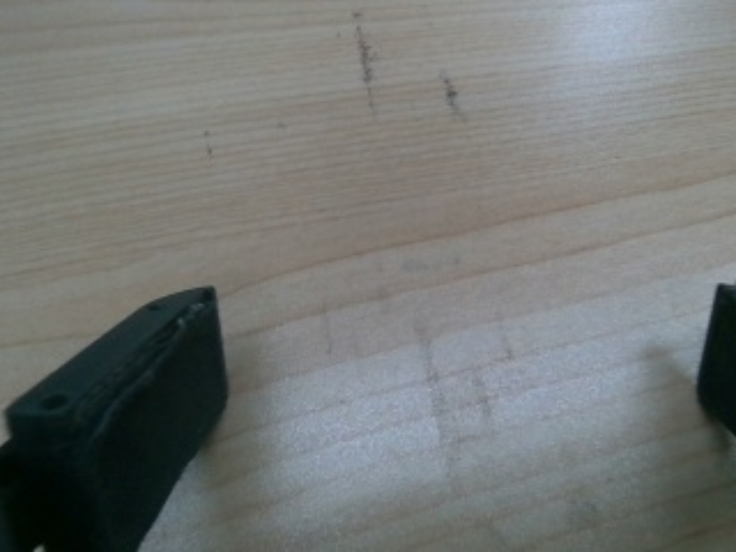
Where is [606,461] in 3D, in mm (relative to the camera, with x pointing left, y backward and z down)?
(-43, -87, 34)

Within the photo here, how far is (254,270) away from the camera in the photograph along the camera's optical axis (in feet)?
0.365

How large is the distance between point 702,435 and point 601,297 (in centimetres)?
3.2

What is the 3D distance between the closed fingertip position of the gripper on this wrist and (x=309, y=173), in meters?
0.047

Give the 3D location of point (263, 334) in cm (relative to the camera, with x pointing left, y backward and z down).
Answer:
(2.1, -10.4, 1.2)

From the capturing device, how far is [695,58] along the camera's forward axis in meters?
0.130

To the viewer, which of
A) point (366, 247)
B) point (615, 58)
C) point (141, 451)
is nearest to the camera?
point (141, 451)

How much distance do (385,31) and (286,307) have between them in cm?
8.8

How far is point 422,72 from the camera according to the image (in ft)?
0.442

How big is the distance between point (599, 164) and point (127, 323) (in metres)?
0.105

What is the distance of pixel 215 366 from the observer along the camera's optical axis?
3.29 inches

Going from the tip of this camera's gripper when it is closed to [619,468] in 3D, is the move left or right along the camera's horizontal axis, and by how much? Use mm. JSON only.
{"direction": "right", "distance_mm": 26}

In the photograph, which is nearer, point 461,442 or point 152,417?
point 152,417

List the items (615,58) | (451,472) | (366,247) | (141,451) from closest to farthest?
1. (141,451)
2. (451,472)
3. (366,247)
4. (615,58)

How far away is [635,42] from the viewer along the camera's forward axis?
13.4 centimetres

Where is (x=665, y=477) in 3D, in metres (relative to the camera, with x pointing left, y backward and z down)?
(-0.053, -0.085, 0.036)

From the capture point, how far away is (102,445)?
0.190ft

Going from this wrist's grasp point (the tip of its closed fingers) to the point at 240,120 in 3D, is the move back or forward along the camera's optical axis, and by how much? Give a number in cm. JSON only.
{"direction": "forward", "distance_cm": 2.0}

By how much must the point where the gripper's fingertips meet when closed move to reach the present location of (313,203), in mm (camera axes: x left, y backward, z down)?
(32, -6, -24)

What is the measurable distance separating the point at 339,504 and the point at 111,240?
0.255ft

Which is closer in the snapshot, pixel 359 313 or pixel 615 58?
pixel 359 313

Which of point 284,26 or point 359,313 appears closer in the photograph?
point 359,313

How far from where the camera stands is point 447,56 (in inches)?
5.39

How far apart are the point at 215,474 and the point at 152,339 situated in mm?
35

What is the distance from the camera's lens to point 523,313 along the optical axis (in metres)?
0.101

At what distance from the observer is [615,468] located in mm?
86

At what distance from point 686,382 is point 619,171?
0.052m
